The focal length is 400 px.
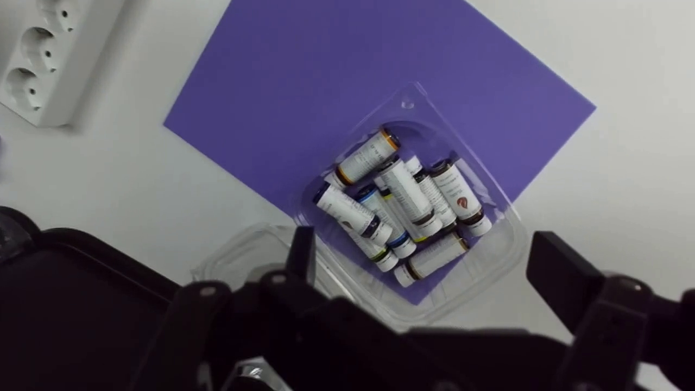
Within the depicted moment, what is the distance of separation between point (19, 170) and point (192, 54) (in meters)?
0.241

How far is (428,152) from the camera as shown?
0.385 metres

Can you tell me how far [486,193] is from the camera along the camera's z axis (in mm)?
388

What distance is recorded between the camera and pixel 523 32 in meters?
0.351

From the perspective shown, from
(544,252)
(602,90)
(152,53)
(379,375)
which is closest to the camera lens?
(379,375)

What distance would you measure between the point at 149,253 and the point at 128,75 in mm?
192

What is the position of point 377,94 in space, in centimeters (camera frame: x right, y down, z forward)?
(2.6, -9.7, 37.7)

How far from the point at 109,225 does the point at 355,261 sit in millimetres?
276

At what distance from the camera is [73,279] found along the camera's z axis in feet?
1.420

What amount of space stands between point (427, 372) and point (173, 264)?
1.423 ft

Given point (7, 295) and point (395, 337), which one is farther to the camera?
point (7, 295)

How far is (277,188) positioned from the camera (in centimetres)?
41.2

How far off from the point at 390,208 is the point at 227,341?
0.932 feet

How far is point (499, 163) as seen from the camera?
38.4 cm

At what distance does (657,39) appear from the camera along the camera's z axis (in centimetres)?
34.3

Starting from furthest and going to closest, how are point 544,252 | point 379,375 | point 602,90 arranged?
point 602,90, point 544,252, point 379,375

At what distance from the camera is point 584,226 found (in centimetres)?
39.4

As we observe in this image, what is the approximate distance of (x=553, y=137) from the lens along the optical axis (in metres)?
0.373

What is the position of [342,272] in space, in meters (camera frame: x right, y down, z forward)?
(-0.008, 0.081, 0.428)

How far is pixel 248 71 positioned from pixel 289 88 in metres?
0.043

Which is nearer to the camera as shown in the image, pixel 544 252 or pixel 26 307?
pixel 544 252

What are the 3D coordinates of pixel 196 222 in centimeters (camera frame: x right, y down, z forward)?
(-16.6, 2.8, 43.2)

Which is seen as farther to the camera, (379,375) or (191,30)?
(191,30)
